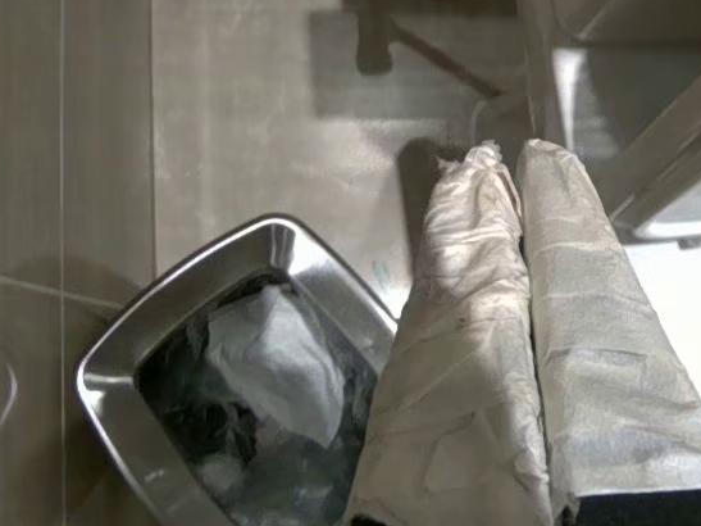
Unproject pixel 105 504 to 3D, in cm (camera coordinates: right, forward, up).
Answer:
(-17.1, 62.0, -17.1)

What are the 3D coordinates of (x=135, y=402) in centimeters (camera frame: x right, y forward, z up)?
(-12.6, 51.9, -8.3)

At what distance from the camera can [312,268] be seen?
0.533 m

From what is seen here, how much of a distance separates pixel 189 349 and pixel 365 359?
11.8 cm

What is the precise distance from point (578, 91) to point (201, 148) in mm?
519

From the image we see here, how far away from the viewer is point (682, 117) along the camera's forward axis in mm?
300

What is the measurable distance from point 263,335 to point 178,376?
7.7 cm

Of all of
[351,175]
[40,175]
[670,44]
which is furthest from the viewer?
[351,175]

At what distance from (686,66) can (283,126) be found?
512 millimetres

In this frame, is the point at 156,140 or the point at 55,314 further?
the point at 156,140

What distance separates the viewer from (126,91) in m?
0.738

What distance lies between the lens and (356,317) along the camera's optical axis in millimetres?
535

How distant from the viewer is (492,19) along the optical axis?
86.4cm

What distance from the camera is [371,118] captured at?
0.846 metres

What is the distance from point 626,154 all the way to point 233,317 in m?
0.326

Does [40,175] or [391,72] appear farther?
[391,72]

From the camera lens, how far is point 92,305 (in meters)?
0.611

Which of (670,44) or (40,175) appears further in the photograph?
(40,175)

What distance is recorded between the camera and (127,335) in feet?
1.715

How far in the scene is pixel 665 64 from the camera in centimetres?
38.9

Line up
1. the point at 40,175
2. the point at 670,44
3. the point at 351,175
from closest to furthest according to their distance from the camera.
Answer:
the point at 670,44 < the point at 40,175 < the point at 351,175

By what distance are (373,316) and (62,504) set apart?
217mm

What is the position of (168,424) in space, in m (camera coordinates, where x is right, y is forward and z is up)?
(-0.108, 0.525, -0.098)
